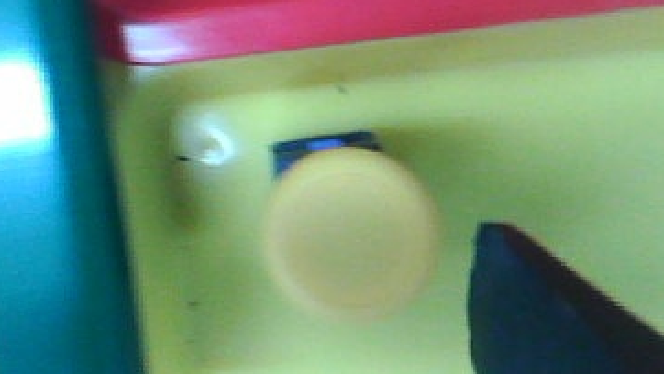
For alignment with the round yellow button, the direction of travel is right.
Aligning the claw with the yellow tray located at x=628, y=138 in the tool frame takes 0.115 meters right and 0.043 meters down.
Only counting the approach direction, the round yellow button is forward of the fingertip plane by 0.069 meters.
